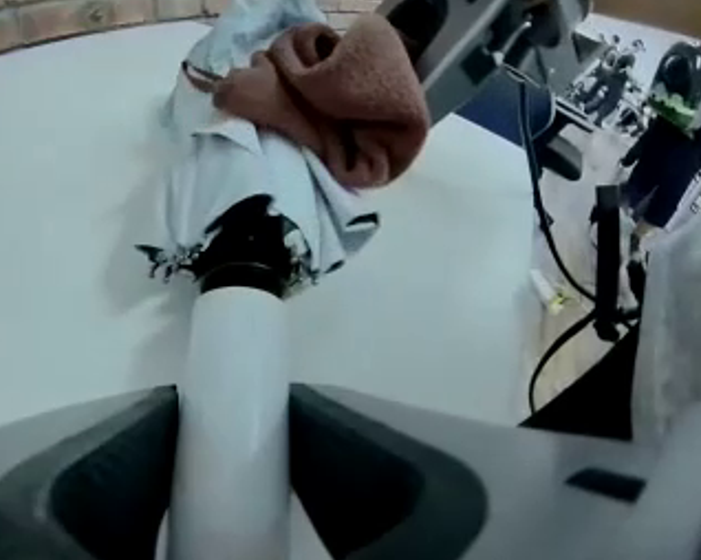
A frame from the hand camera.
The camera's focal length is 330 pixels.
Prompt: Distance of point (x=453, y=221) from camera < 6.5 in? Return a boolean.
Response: False

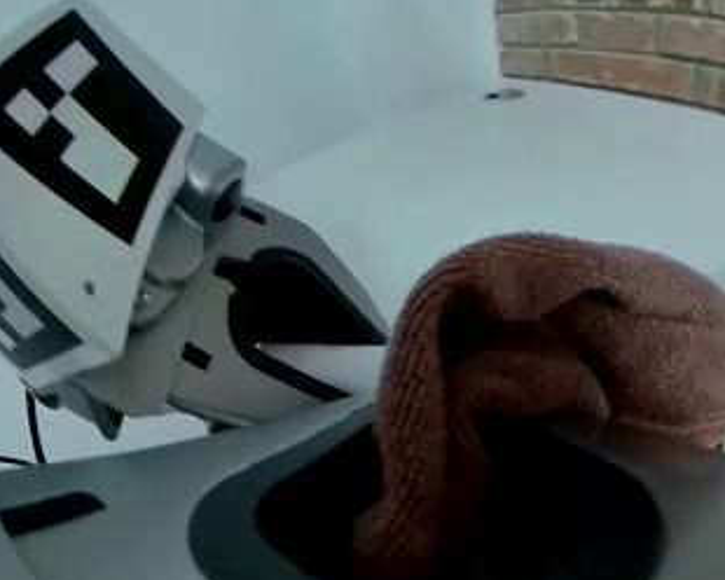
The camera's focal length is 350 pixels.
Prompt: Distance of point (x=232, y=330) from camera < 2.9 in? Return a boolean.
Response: False

